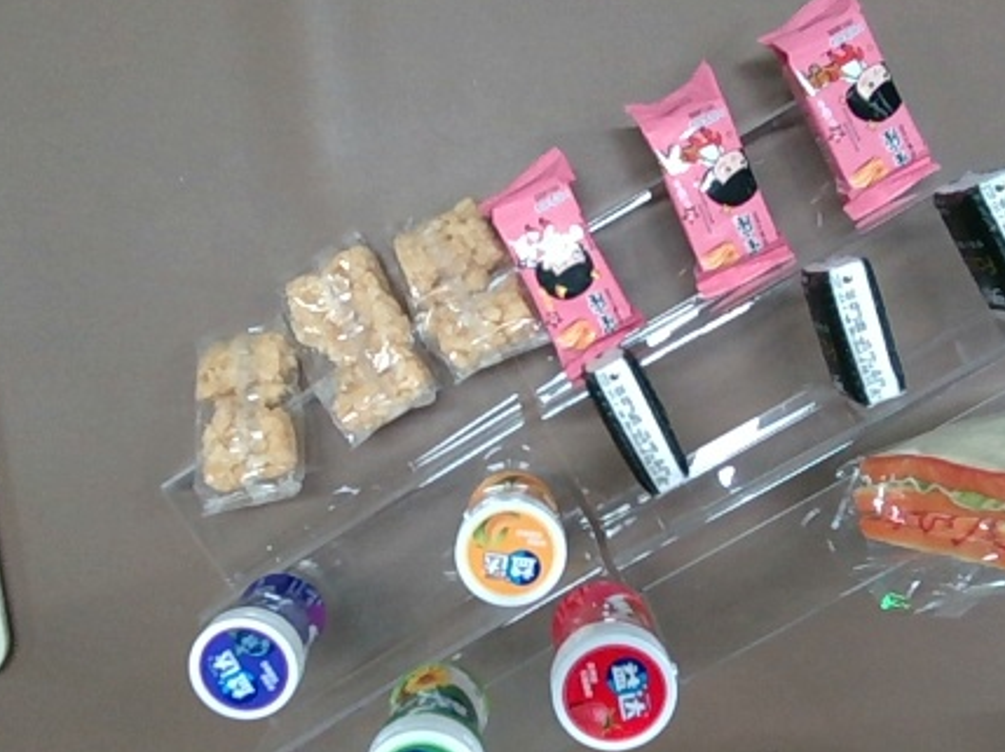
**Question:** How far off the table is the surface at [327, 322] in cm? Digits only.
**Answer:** 3.1

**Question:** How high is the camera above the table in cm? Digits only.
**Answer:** 59.8

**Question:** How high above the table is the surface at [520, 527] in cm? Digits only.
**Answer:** 16.8

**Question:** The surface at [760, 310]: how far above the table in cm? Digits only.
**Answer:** 0.0

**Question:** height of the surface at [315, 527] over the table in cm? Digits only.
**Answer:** 0.0

